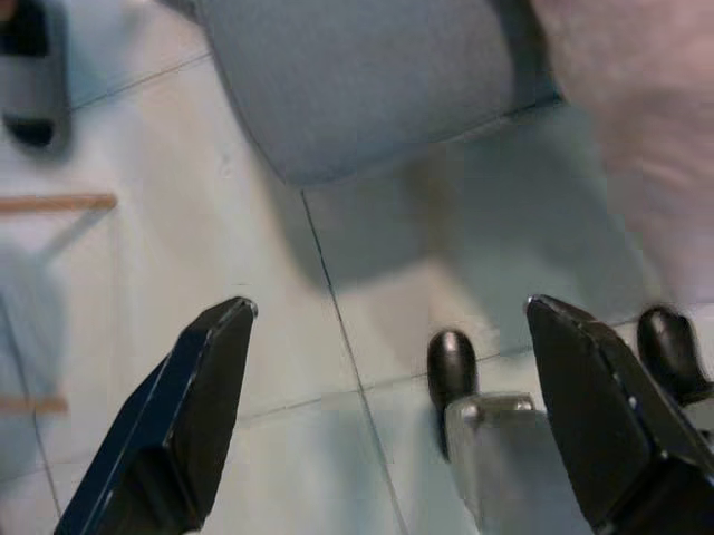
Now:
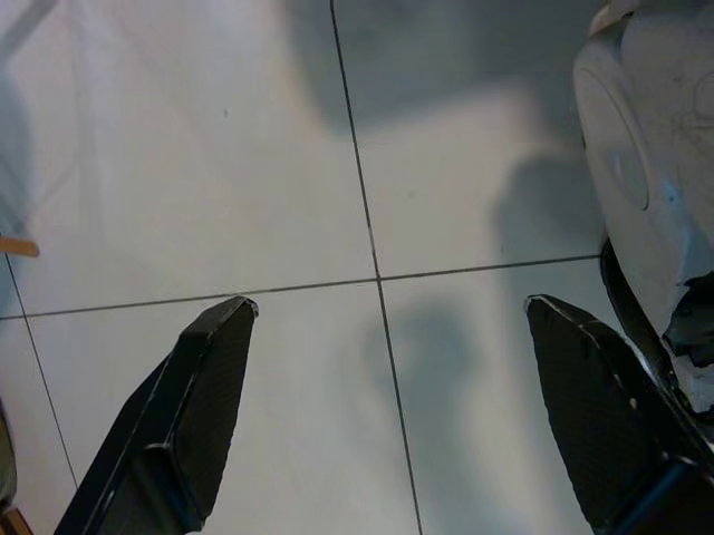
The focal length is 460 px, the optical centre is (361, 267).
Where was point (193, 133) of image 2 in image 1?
[211, 302]
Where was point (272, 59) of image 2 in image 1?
[270, 251]
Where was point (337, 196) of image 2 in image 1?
[323, 336]
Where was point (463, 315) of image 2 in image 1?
[419, 407]
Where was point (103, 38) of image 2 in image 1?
[137, 242]
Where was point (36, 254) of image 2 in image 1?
[64, 409]
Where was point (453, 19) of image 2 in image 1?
[386, 224]
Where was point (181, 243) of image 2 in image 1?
hidden
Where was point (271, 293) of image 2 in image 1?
[279, 412]
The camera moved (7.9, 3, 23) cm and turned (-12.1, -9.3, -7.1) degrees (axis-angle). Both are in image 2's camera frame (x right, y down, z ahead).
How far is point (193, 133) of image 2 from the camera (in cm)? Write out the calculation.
Same point in image 1: (211, 302)
Lens distortion: small
Without the rotation = (211, 302) rotated by (12.1, 9.3, 7.1) degrees = (292, 191)
Parallax in x = 292 - 193 = 99 px
Pixels from centre = 292 - 361 = -69 px
Depth = (focal length * move right - pixels from centre * move ahead) / parallax = (460 * 7.9 - (-69) * 23) / 99 = (3634 - (-1587)) / 99 = 5221 / 99 = 52.7 cm
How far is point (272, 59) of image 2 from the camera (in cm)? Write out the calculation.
Same point in image 1: (270, 251)
Lens distortion: small
Without the rotation = (270, 251) rotated by (12.1, 9.3, 7.1) degrees = (353, 146)
Parallax in y = 146 - 59 = 87 px
Pixels from centre = 146 - 267 = -121 px
Depth = (focal length * move down - pixels from centre * move ahead) / parallax = (460 * 3 - (-121) * 23) / 87 = (1380 - (-2783)) / 87 = 4163 / 87 = 47.9 cm
